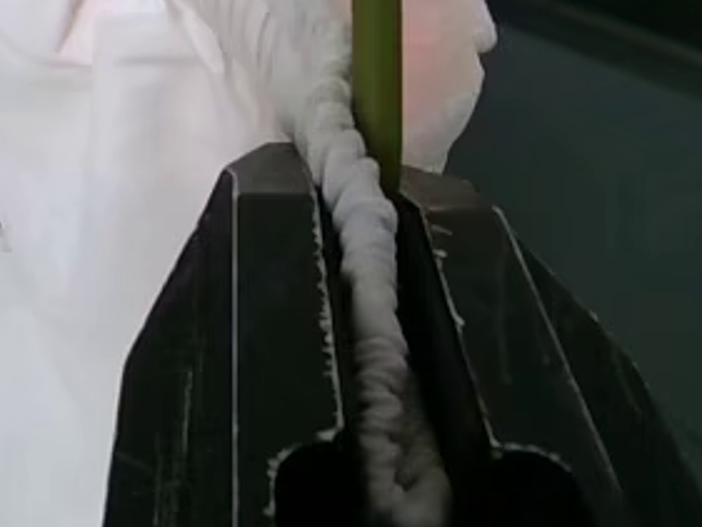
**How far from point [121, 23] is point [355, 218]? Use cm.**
Approximately 6.5 cm.

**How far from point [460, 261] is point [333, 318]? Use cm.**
Approximately 1.1 cm.

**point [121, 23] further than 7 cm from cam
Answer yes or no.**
Yes.

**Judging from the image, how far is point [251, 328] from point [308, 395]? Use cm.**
Approximately 0.6 cm.

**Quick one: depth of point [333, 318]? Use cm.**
Approximately 6.8 cm.

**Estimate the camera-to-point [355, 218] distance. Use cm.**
Approximately 7.7 cm.

